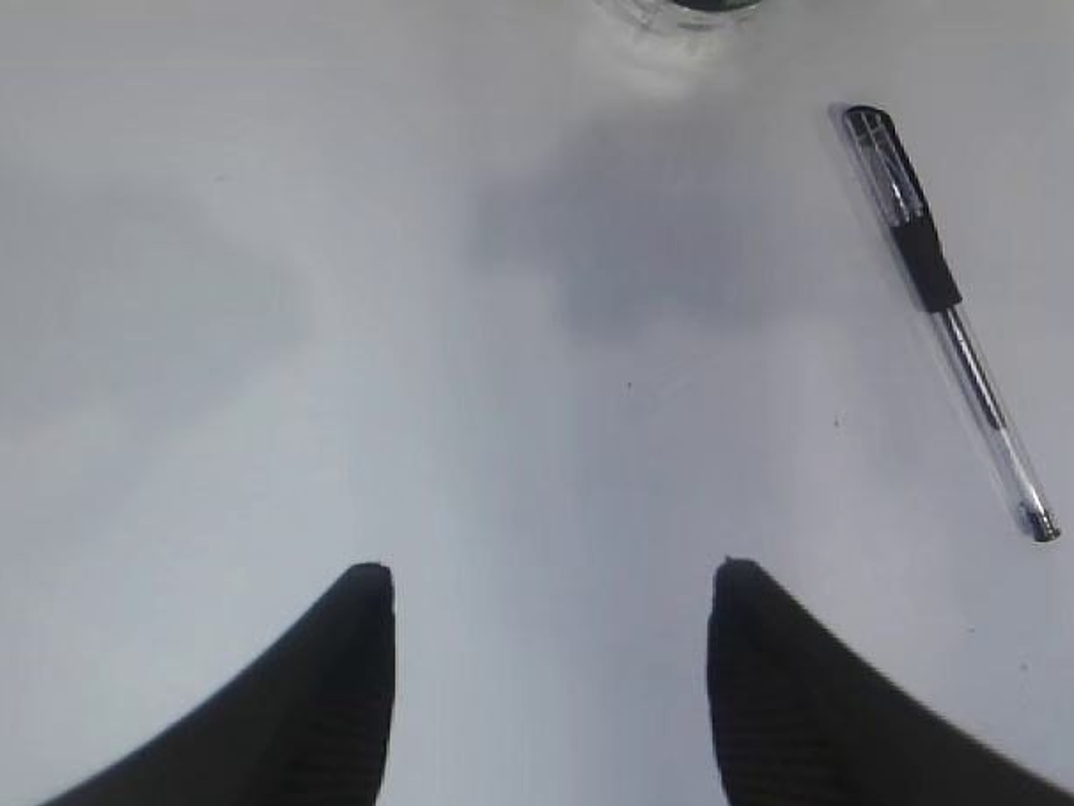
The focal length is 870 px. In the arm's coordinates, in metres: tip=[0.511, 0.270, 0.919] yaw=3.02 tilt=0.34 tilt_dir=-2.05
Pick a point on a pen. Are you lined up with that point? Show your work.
Pen: pixel (887, 169)
Spot straight below the gripper: (486, 477)
Gap right in the image ≈ 0.121 m
Gap up in the image ≈ 0.094 m
Image right, in the arm's axes = (cos(yaw), sin(yaw)) = (cos(3.02), sin(3.02)) = (-0.993, 0.121)
Image up, in the arm's axes = (-sin(yaw), cos(yaw)) = (-0.121, -0.993)
Move = gap right · image right + gap up · image up = 0.121 · (-0.993, 0.121) + 0.094 · (-0.121, -0.993) = (-0.132, -0.079) m
Target = tip + move = (0.511, 0.270) + (-0.132, -0.079) = (0.379, 0.191) m
Distance to move = √((-0.132)² + (-0.079)²) = 0.154 m
Lined up (within 0.02 m)? 0.154 ≥ 0.02, so no
